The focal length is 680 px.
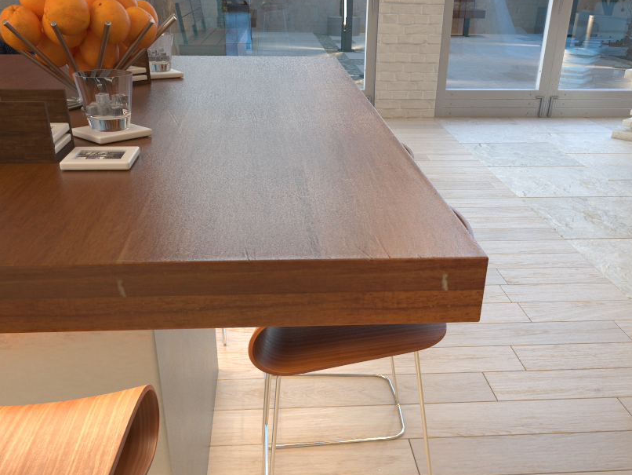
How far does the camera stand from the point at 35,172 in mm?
968

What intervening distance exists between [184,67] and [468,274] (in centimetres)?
148

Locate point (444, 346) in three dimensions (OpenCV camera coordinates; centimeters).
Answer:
(46, 38, 240)

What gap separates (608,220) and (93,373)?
3.30 metres

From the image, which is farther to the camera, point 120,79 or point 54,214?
point 120,79

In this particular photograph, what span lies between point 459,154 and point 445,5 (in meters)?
1.61

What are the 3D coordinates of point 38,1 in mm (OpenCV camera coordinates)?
(-483, -401, 1301)

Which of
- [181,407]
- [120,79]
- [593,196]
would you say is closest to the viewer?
[120,79]

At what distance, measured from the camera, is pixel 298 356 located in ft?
3.86

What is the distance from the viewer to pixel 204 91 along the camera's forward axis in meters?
1.61

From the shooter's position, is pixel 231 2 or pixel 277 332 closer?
pixel 277 332

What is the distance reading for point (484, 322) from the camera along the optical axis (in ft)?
8.47

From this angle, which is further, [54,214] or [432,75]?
[432,75]

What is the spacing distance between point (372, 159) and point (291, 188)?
0.19 metres

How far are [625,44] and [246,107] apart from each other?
5.83 meters

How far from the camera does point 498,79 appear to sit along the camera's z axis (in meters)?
6.36

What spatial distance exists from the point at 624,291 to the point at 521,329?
630mm

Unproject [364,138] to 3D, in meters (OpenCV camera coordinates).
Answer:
(0.08, -0.16, 1.19)

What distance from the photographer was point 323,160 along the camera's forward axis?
105 centimetres

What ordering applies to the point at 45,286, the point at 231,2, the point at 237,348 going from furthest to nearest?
the point at 231,2, the point at 237,348, the point at 45,286

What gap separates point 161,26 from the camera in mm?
1453

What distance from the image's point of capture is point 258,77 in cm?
183

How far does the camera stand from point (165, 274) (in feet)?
2.20
